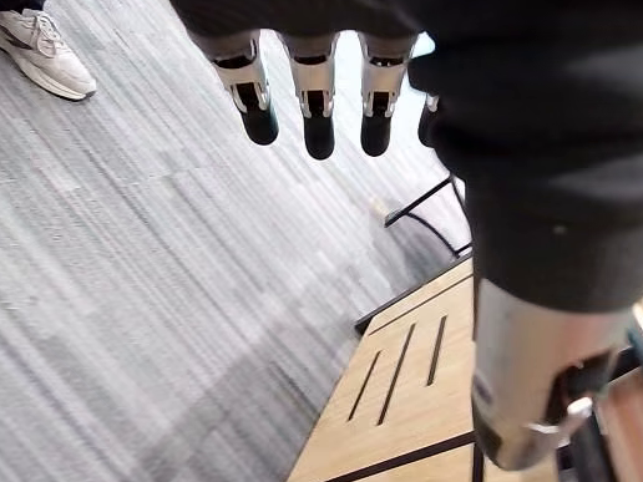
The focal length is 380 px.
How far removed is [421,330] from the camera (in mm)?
799

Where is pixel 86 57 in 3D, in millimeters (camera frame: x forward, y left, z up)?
(958, 555, 438)

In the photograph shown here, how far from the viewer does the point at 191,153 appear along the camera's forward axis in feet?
3.358

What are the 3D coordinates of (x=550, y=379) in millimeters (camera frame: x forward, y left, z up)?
(69, -45, -27)

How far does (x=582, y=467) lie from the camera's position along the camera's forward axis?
0.262 meters

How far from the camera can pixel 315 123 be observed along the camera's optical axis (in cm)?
17.7

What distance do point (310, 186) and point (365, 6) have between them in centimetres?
130.6

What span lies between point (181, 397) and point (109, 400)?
0.355 feet

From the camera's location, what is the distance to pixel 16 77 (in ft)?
2.634

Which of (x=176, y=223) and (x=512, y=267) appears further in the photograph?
(x=176, y=223)

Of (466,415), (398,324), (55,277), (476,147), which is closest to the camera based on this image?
(476,147)

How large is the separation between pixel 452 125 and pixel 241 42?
6.6 cm

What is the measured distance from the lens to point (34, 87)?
816mm

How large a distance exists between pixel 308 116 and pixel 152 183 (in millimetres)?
797

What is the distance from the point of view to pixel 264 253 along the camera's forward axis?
0.978 meters

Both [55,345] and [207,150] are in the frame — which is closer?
[55,345]

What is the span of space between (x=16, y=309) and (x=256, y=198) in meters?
0.616

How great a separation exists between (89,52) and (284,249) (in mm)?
670

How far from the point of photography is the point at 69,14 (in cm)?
100.8

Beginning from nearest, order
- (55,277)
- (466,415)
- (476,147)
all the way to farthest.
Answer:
(476,147), (466,415), (55,277)

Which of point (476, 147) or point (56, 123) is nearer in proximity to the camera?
point (476, 147)

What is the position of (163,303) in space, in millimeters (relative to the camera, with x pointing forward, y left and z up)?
(741, 291, -116)

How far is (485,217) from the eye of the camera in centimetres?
6.2
